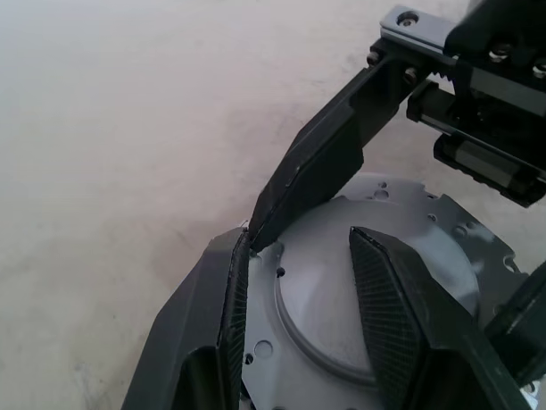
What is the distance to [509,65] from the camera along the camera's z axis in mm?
85

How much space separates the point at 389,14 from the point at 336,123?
0.039 meters

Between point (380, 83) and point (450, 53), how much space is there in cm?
2.1

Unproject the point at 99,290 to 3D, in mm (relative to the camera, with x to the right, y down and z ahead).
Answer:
(-66, 33, 132)

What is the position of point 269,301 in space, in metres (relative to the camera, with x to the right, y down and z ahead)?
(-0.001, 0.029, 0.104)

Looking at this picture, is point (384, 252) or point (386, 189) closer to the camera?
point (384, 252)

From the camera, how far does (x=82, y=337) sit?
12.1 cm

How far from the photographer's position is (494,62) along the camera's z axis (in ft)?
0.287

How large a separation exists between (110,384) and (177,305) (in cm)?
6.9

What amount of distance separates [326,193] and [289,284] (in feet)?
0.101

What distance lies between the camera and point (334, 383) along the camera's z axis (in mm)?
88

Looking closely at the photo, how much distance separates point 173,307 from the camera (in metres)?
0.066

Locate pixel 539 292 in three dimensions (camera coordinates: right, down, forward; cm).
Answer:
(5.8, 1.9, 7.6)

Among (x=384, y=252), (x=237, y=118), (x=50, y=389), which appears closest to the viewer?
(x=384, y=252)

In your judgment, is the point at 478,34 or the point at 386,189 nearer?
the point at 478,34

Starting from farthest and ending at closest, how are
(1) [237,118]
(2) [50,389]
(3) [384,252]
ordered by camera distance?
(1) [237,118], (2) [50,389], (3) [384,252]

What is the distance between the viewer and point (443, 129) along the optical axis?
0.113 meters

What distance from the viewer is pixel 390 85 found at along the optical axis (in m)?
0.115

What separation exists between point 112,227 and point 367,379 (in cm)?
11.6

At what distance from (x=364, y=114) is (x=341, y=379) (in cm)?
7.8

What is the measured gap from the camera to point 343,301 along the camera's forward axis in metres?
0.099

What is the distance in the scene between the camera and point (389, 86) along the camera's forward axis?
11.6 centimetres
